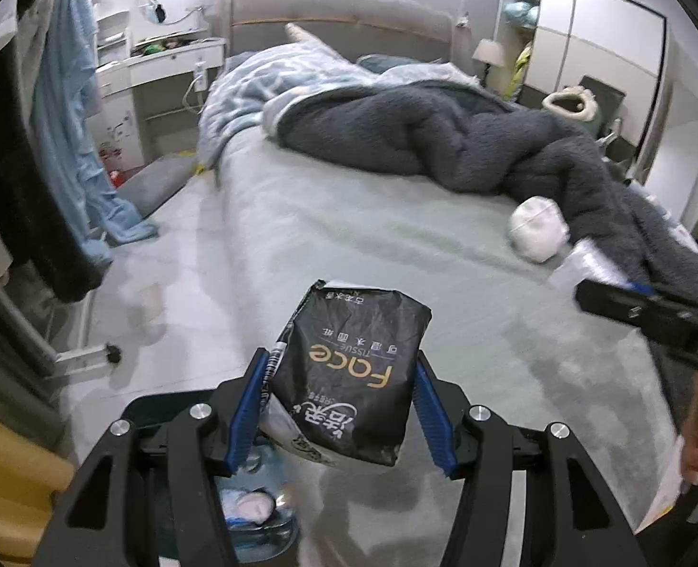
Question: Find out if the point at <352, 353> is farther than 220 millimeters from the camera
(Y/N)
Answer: N

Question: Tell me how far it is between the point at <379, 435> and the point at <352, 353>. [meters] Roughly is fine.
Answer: 0.03 meters

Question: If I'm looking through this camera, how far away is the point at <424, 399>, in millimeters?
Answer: 92 millimeters

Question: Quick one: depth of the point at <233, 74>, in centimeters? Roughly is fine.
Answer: 75 centimeters

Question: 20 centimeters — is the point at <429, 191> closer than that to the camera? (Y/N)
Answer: N

